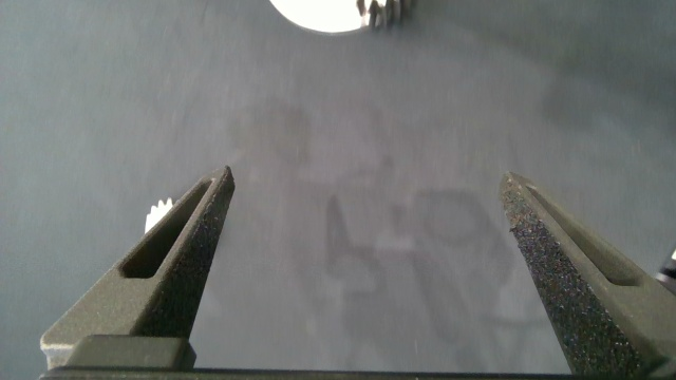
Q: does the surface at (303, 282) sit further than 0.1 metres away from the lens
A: yes
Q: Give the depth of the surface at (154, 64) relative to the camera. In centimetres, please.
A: ~29.7 centimetres
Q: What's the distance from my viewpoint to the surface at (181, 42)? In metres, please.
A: ~0.293 metres
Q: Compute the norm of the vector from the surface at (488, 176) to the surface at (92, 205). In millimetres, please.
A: ~335 millimetres
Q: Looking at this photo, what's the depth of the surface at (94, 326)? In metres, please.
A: ~0.065 metres
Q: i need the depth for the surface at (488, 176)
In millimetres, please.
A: ~245 millimetres
